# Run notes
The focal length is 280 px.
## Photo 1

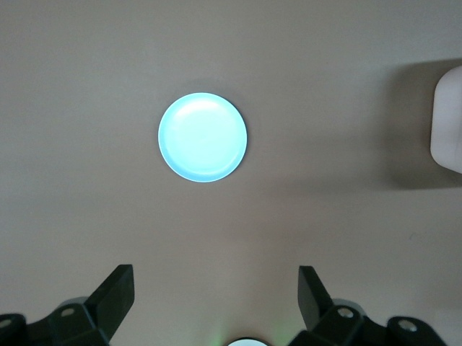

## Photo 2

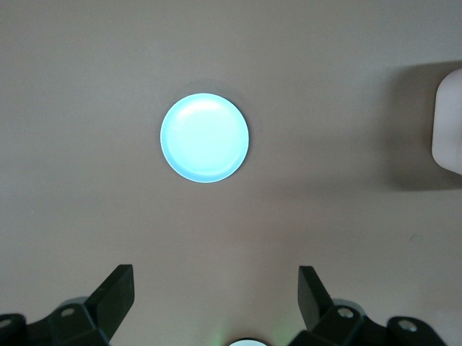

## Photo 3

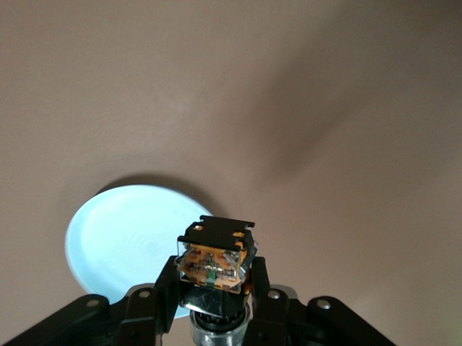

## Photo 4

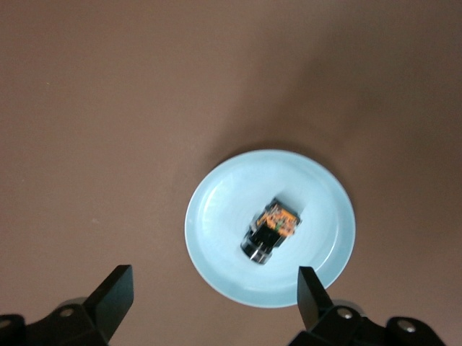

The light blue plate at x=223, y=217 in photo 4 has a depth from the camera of 317 mm.
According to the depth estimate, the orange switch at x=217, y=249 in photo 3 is 126 mm from the camera.
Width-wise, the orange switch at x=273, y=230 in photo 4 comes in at 36 mm.
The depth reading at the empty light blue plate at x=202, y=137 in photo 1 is 589 mm.
